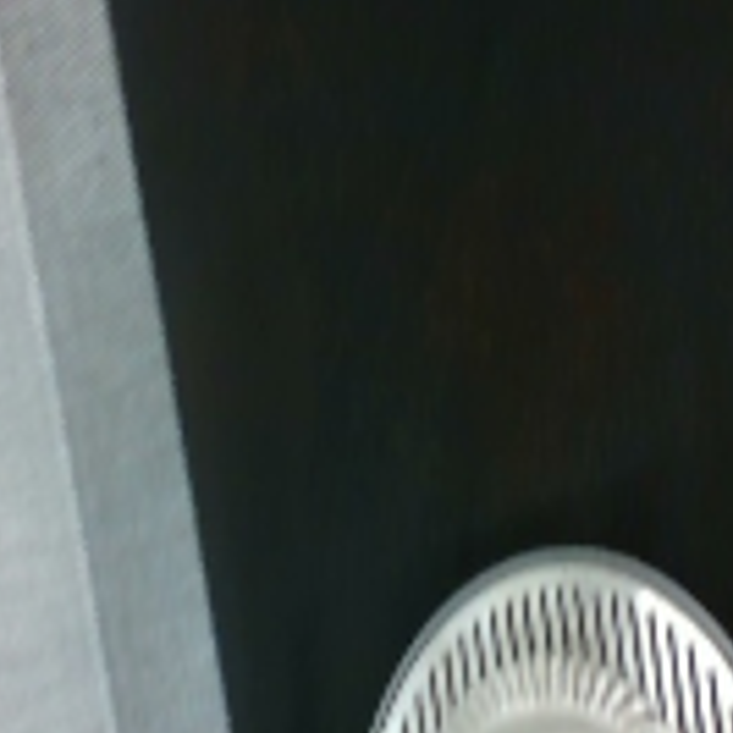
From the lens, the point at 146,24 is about 49 centimetres away.
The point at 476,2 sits 48 centimetres from the camera.
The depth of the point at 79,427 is 49 centimetres.
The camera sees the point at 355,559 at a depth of 48 centimetres.
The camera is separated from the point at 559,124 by 48 centimetres.
